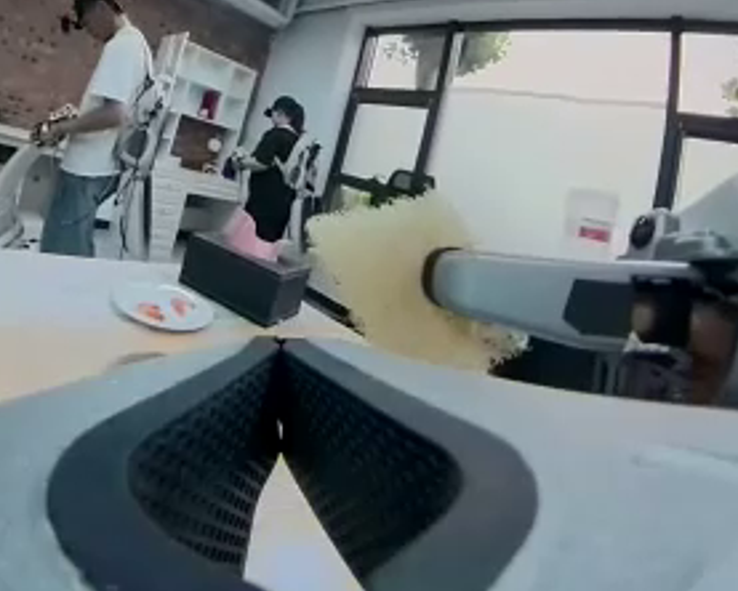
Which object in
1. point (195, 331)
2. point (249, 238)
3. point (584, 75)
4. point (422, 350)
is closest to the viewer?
point (422, 350)

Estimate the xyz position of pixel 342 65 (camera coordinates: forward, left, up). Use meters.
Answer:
(3.316, 0.183, 2.102)

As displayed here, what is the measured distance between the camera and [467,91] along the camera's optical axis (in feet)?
9.733

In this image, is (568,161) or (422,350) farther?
(568,161)

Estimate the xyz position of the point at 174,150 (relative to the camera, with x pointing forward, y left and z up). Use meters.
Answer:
(3.287, 1.804, 1.277)

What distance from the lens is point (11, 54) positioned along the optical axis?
194.7 cm

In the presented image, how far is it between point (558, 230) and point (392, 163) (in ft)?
4.756

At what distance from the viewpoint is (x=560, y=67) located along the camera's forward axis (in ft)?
8.428

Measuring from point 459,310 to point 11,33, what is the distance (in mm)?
3748

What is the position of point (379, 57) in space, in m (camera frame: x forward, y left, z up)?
(3.349, -0.180, 2.187)

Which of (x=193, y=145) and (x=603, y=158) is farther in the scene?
(x=193, y=145)

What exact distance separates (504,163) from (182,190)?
260.2cm

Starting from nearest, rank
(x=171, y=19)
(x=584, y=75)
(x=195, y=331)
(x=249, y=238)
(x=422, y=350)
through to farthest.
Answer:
1. (x=422, y=350)
2. (x=195, y=331)
3. (x=249, y=238)
4. (x=584, y=75)
5. (x=171, y=19)

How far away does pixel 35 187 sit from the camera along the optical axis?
2.369 m

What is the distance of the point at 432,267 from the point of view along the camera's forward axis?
0.534 feet

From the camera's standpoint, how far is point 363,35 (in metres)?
3.354

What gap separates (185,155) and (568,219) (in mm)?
3222

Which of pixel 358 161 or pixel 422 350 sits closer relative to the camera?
pixel 422 350

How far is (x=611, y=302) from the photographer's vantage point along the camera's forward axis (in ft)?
0.466

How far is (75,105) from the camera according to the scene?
8.343 ft

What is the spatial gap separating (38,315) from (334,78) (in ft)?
11.657

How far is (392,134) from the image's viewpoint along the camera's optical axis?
11.050 feet

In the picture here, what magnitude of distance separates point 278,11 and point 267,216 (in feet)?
8.155
